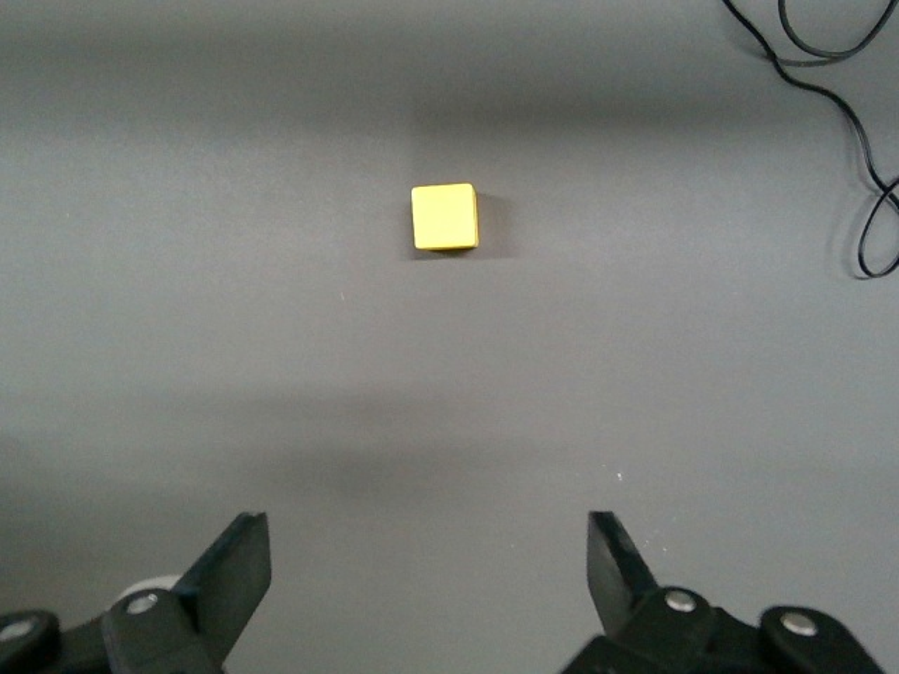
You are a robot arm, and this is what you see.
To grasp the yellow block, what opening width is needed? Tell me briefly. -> roughly 5.2 cm
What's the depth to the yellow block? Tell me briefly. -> 44.4 cm from the camera.
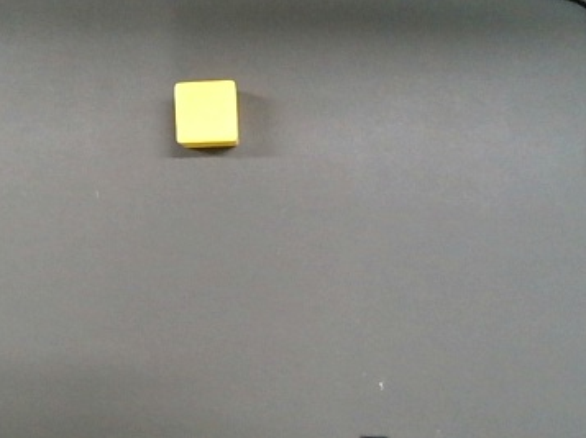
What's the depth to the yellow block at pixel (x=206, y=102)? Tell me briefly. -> 52.2 cm from the camera.
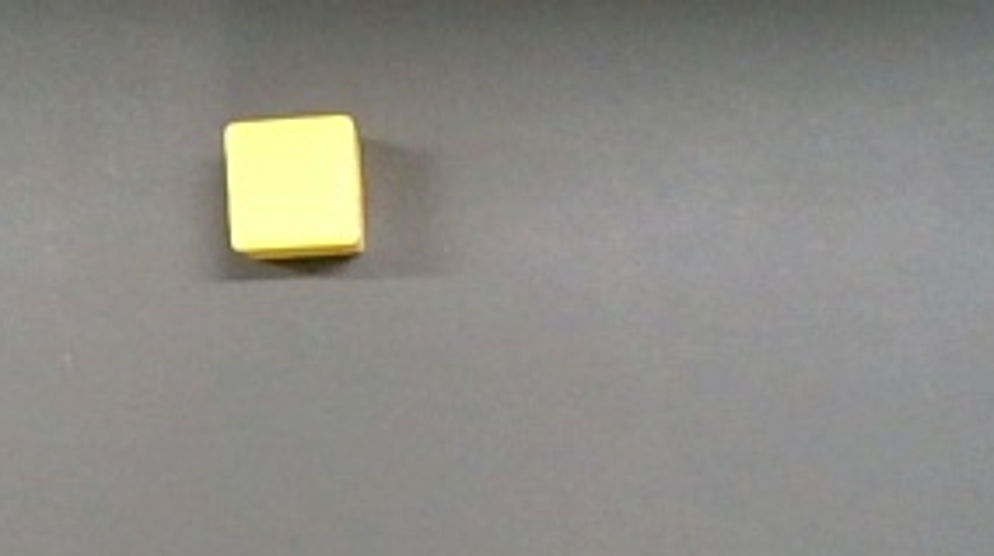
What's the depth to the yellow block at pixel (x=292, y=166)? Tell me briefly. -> 52.5 cm from the camera.
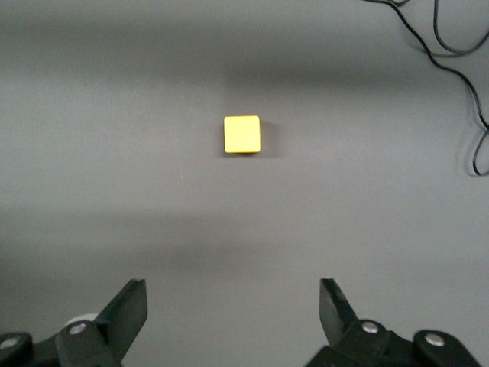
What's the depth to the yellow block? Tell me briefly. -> 42.3 cm from the camera.
